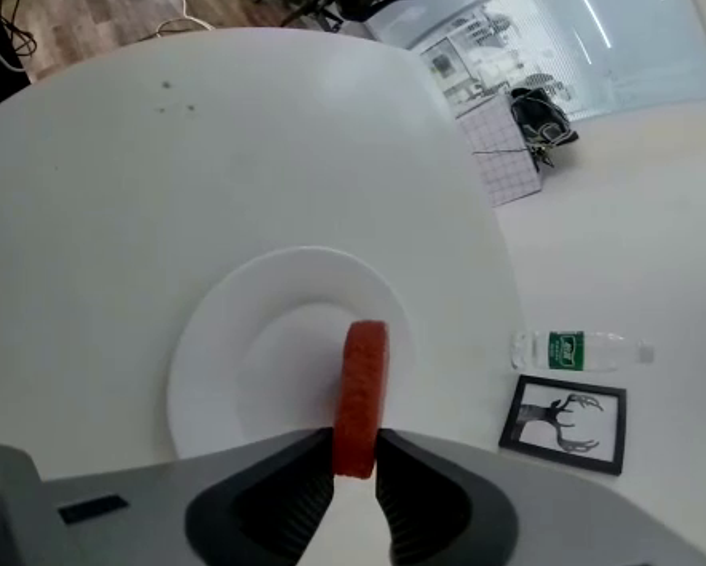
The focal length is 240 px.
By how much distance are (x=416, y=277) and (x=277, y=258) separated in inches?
4.94

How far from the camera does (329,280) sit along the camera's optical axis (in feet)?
0.43

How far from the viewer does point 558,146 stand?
1.12 m

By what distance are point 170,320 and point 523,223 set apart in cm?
134.1

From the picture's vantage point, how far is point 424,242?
0.707 ft

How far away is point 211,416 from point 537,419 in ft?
1.53

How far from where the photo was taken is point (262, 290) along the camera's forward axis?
107mm

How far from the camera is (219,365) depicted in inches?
3.57

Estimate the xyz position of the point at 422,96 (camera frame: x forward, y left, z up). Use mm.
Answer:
(274, -88, 247)

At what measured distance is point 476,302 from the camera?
0.28 meters

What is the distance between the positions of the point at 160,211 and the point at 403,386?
7.25 inches

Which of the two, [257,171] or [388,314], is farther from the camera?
[388,314]

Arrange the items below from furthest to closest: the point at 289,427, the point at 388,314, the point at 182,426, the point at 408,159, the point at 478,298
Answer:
the point at 478,298 → the point at 408,159 → the point at 388,314 → the point at 289,427 → the point at 182,426

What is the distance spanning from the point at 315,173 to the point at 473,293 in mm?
229

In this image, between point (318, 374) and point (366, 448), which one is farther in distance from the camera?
point (318, 374)

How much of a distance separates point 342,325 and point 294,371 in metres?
0.04

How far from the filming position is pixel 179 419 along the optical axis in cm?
7.6

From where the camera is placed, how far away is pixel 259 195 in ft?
0.40

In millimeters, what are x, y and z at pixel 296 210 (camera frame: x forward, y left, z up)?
(135, 32, 42)

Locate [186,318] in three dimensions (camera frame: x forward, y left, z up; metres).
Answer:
(0.091, 0.072, -0.014)

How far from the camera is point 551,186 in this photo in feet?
3.89

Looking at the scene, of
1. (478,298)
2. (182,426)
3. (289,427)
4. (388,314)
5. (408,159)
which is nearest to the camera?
(182,426)

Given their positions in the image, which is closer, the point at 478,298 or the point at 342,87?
the point at 342,87
